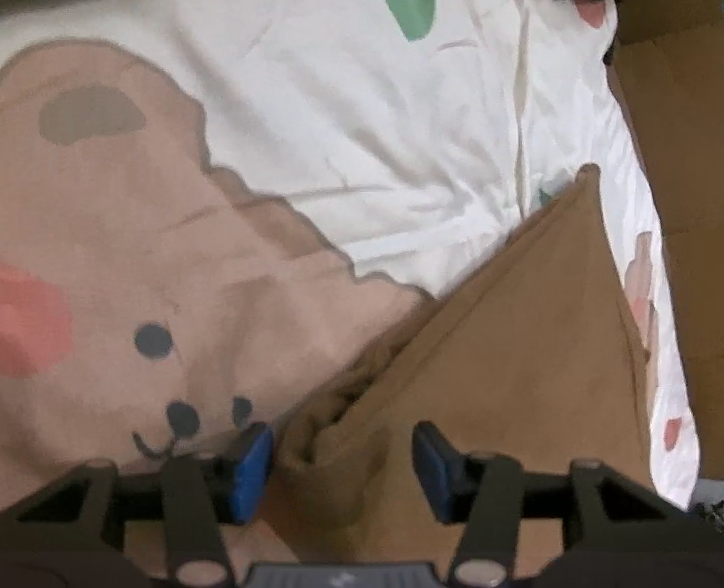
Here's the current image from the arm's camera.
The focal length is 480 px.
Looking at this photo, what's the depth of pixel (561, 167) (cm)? 32.4
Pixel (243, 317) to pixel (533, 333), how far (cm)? 15.1
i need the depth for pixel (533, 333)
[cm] 23.4
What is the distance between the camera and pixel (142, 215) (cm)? 13.6
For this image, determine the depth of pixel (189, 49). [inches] 5.7
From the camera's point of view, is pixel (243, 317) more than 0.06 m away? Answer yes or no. Yes
